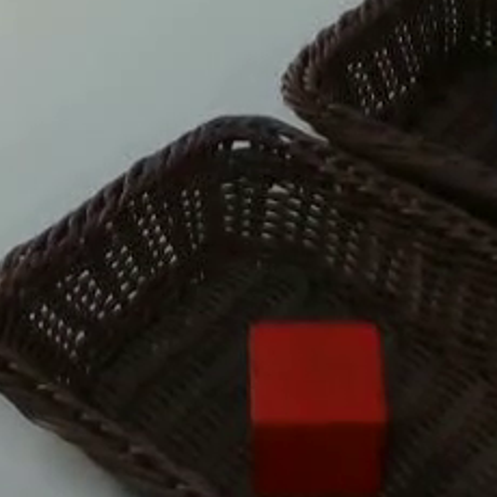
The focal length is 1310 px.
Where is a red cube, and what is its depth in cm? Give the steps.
Pixel: (316, 396)
Opposite edges: (251, 410), (385, 410)
Size in the image = 385 − 251 = 134 px
True size ≈ 4.9 cm
Depth = focal length × true size ÷ size in the image = 1310 × 4.9 ÷ 134 = 47.9 cm
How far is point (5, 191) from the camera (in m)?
0.68
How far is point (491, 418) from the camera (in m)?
0.54
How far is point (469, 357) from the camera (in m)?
0.56
